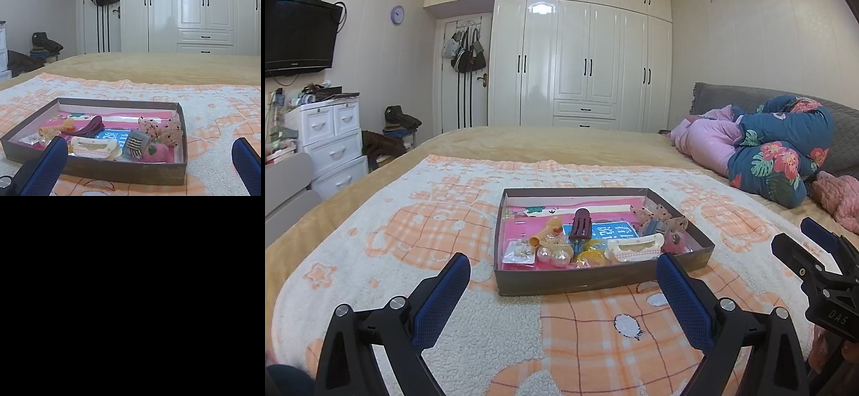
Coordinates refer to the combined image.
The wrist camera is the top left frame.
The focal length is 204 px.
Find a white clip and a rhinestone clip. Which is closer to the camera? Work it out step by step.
White clip: pixel (94, 148), depth ~ 26.6 cm
Rhinestone clip: pixel (134, 143), depth ~ 29.5 cm
Compare the depths: 26.6 < 29.5
Closer to the camera: white clip
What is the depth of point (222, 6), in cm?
253.8
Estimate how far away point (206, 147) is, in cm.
33.3
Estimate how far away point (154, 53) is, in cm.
172.3
